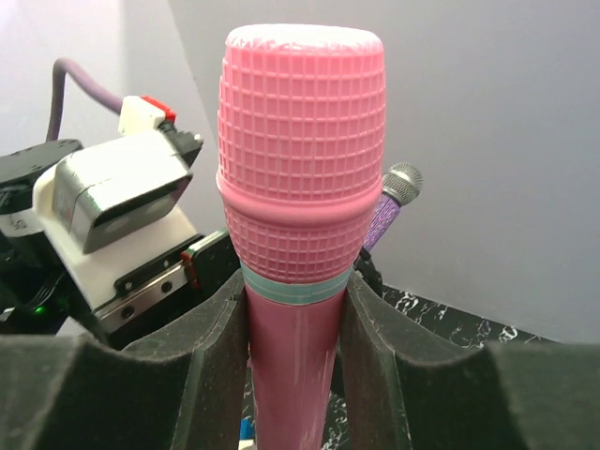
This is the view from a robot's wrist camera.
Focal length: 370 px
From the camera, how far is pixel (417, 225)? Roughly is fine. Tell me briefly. Depth: 30 inches.
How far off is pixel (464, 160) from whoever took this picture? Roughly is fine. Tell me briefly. Approximately 25 inches.
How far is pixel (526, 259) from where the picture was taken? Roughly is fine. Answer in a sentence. I'd say 26 inches.
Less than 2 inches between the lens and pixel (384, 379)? No
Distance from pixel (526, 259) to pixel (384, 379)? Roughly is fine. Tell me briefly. Straight line: 28 inches.
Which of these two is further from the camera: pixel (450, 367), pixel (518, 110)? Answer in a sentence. Pixel (518, 110) is further away.
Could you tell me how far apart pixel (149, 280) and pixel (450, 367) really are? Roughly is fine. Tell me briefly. About 6 inches apart.
